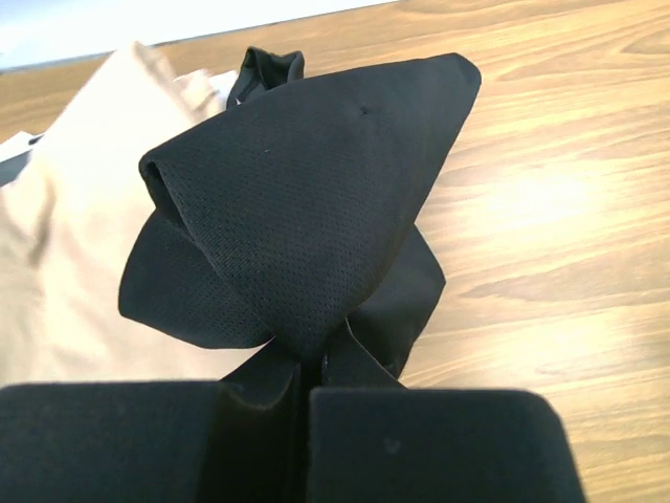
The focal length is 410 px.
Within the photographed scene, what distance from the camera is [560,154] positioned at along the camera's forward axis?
1.049ft

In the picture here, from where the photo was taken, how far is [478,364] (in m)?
0.34

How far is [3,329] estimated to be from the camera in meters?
0.25

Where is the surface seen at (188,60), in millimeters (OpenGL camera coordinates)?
(-116, 152, -316)

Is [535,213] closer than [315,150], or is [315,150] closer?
[315,150]

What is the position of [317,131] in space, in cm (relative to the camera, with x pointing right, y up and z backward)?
(-0.7, 4.2, -13.7)

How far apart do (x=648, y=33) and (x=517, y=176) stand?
0.476ft

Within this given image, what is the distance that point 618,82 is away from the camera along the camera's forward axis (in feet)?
1.03

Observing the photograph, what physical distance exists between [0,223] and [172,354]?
0.13 m

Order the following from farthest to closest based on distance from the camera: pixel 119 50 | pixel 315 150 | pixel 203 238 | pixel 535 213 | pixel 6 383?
pixel 535 213, pixel 6 383, pixel 119 50, pixel 315 150, pixel 203 238

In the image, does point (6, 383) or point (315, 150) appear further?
point (6, 383)

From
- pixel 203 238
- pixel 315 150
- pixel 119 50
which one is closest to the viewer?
pixel 203 238

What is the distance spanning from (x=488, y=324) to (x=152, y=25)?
0.35 m

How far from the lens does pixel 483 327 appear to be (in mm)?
332

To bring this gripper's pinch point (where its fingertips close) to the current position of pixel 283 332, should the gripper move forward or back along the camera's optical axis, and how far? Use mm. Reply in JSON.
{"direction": "back", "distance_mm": 47}

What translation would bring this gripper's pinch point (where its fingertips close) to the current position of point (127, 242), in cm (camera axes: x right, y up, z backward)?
(-11.7, 2.7, -9.0)

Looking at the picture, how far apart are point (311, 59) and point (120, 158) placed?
0.539 feet

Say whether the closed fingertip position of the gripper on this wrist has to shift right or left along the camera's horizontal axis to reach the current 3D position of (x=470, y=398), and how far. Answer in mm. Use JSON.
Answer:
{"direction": "right", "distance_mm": 17}

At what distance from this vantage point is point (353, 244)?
116 millimetres

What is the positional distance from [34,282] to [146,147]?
0.12 metres

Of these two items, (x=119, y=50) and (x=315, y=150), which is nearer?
(x=315, y=150)

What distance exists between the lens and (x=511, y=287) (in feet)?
1.08

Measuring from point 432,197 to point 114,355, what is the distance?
0.25 metres

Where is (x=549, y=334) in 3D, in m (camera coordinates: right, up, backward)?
(0.173, -0.064, -0.332)

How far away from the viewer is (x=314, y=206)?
0.382ft

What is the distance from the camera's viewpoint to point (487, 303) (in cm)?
33.0

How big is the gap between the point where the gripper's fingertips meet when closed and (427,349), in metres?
0.21
